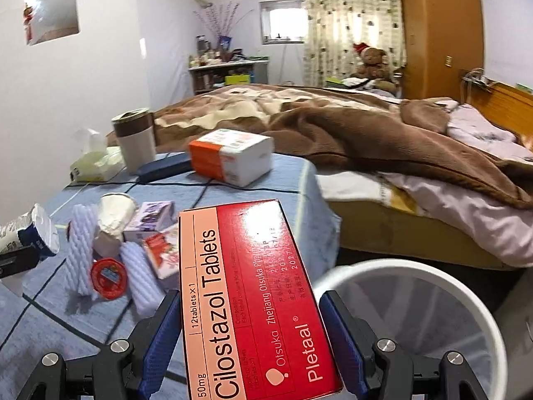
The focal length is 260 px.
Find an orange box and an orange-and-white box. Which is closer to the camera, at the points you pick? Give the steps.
Orange box: at (256, 345), depth ≈ 9.2 cm
Orange-and-white box: at (235, 158), depth ≈ 38.9 cm
Depths: 9.2 < 38.9
Closer to the camera: orange box
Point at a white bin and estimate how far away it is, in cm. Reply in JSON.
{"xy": [413, 304], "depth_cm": 26.3}
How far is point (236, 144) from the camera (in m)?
0.403
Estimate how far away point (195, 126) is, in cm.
87.2
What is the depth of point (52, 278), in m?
0.285
